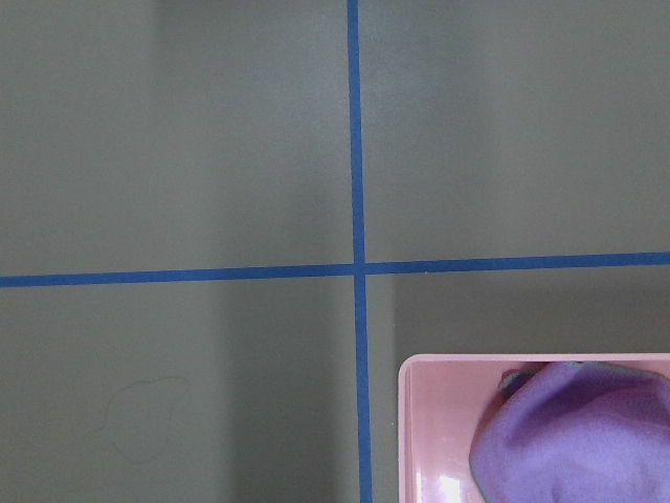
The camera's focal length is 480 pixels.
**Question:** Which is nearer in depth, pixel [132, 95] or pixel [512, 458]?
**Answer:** Looking at pixel [132, 95] and pixel [512, 458], the camera sits closer to pixel [512, 458].

